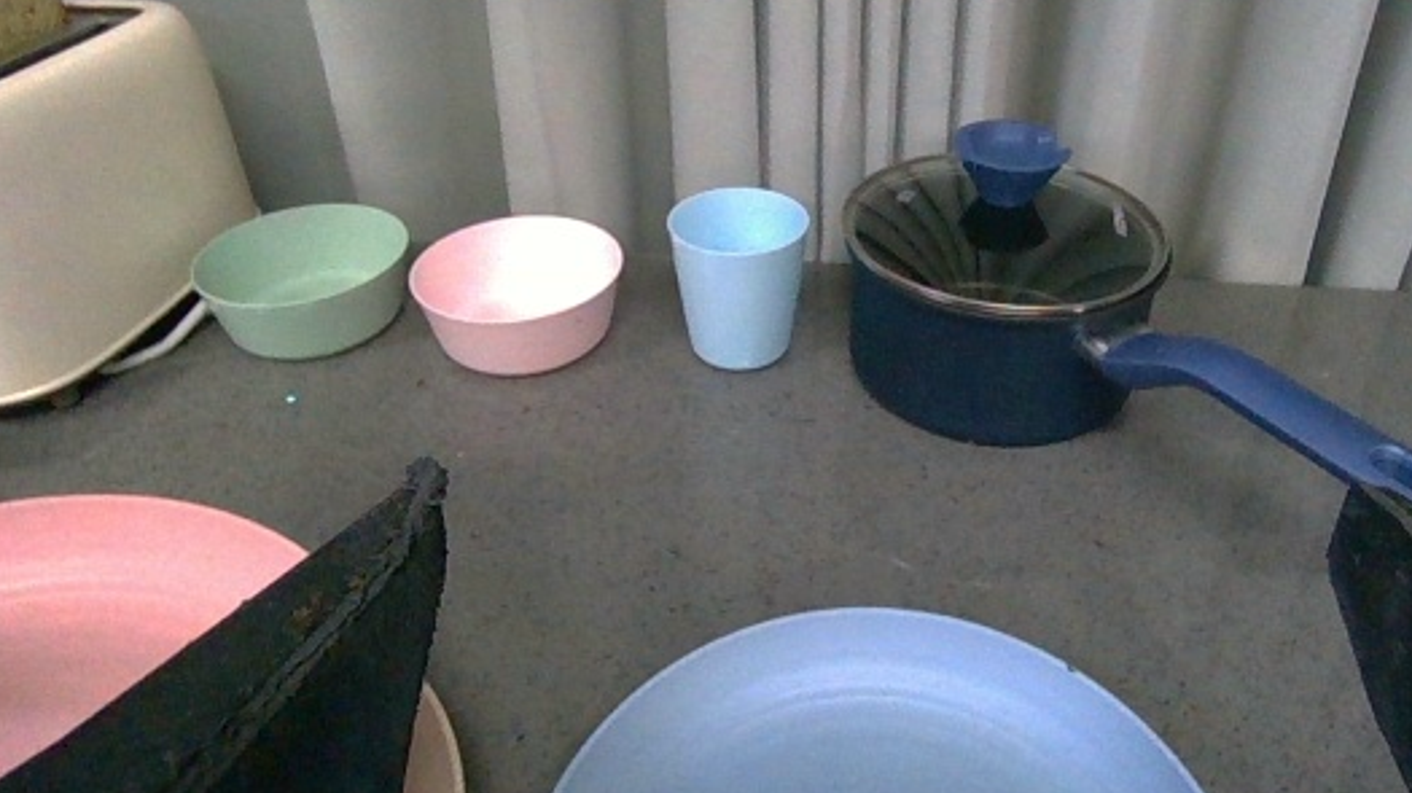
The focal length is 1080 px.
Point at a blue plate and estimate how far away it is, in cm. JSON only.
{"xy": [872, 775], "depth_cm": 37.5}
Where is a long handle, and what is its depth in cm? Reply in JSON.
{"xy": [1289, 412], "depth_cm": 41.3}
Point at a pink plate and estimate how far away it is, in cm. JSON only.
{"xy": [65, 638], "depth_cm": 40.4}
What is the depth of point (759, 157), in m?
0.66
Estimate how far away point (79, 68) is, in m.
0.54
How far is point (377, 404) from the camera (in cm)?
56.2
